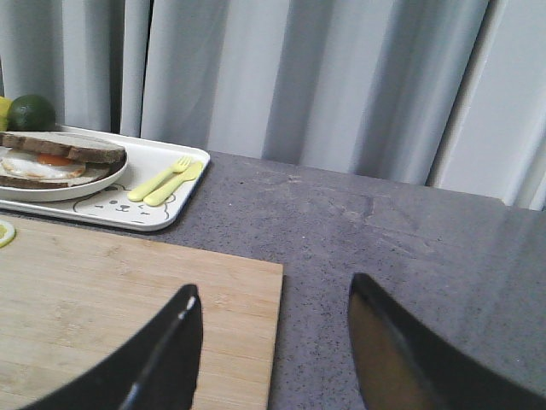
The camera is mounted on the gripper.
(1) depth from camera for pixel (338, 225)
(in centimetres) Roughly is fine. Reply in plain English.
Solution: The z-distance from the camera to pixel (338, 225) is 58 centimetres.
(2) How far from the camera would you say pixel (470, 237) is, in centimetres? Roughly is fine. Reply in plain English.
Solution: From the lens, pixel (470, 237) is about 60 centimetres away.
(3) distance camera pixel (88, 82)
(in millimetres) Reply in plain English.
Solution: Pixel (88, 82) sits 726 millimetres from the camera.
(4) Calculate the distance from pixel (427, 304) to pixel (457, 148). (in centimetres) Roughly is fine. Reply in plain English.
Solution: The 3D distance between pixel (427, 304) and pixel (457, 148) comes to 36 centimetres.
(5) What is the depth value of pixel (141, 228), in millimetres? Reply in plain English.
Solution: Relative to the camera, pixel (141, 228) sits at a depth of 490 millimetres.
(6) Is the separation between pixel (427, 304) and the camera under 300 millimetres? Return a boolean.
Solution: False
